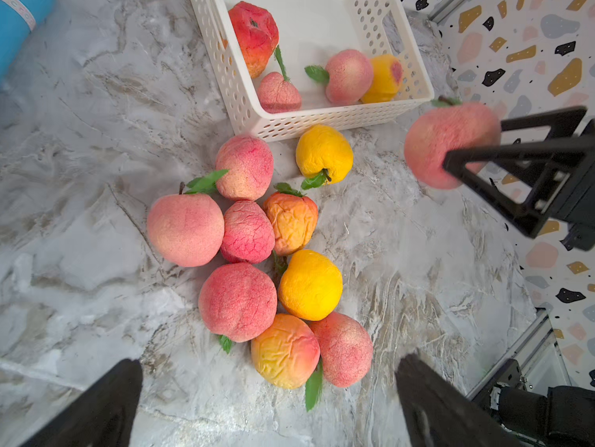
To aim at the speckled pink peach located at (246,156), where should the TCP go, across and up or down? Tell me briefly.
That's 2.3 centimeters to the left and 2.1 centimeters up.

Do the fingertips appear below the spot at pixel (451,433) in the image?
No.

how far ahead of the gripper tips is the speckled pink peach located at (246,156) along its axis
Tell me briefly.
Something like 19.9 centimeters.

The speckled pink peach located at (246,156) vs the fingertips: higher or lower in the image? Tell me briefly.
In the image, the speckled pink peach located at (246,156) appears higher than the fingertips.

